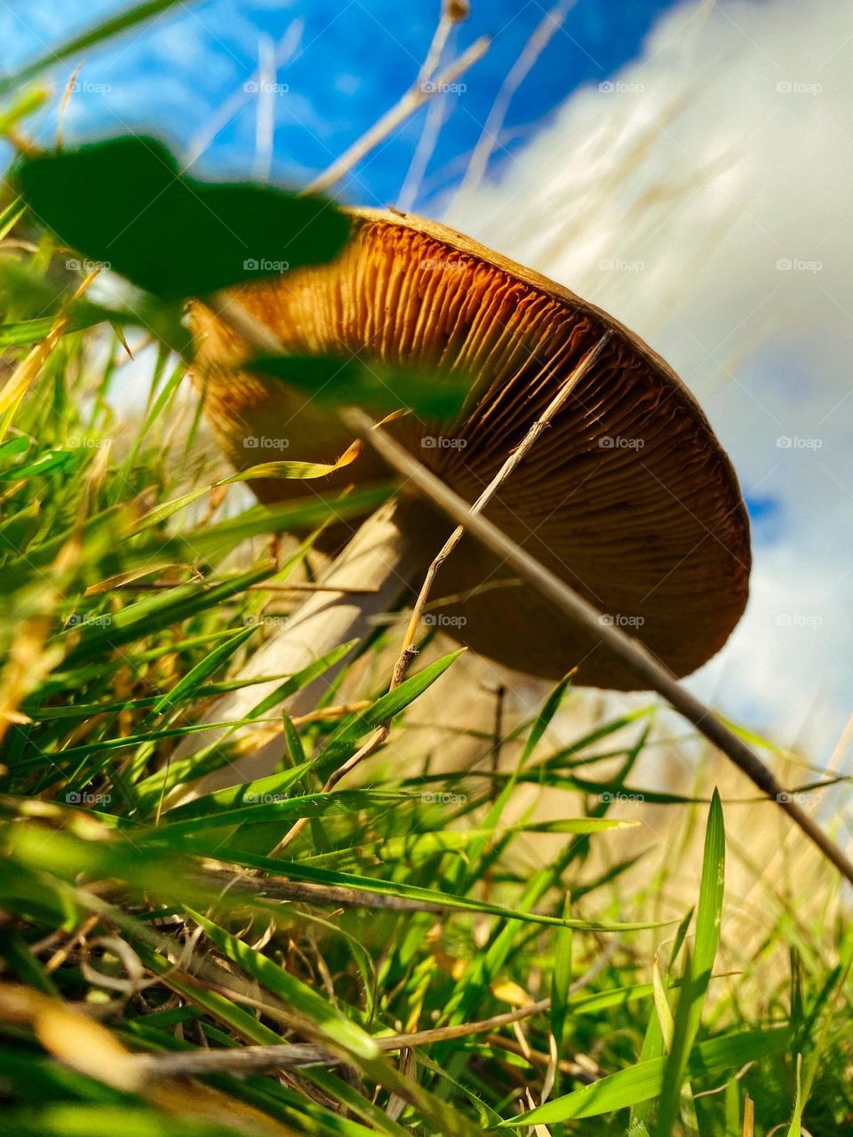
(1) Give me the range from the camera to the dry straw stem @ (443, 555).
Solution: 4.3 inches
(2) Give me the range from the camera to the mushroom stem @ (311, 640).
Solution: 6.4 inches
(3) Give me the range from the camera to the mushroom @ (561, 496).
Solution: 6.6 inches
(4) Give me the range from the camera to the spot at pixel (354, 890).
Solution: 4.1 inches
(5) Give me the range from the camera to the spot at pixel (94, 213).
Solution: 2.3 inches
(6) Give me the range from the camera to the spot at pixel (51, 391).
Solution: 6.0 inches
